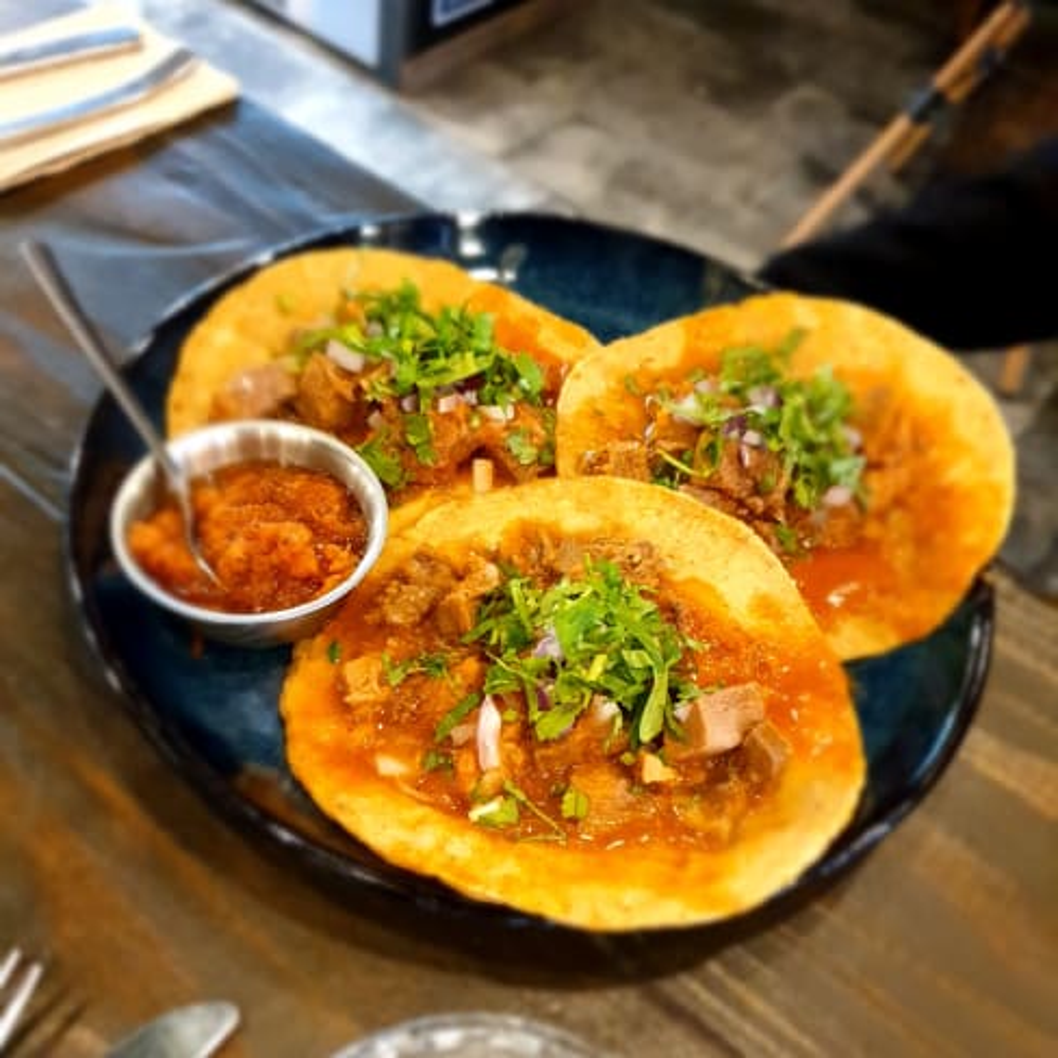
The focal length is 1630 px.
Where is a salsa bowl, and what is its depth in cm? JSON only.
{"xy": [230, 456], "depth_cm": 41.5}
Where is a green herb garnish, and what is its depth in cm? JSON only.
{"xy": [584, 651], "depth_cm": 43.2}
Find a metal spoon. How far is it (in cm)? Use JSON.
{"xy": [115, 389], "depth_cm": 40.4}
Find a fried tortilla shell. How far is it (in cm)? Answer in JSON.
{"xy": [590, 859], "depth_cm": 42.6}
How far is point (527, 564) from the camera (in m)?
0.435
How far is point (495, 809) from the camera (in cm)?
42.8
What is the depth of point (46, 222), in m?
0.611
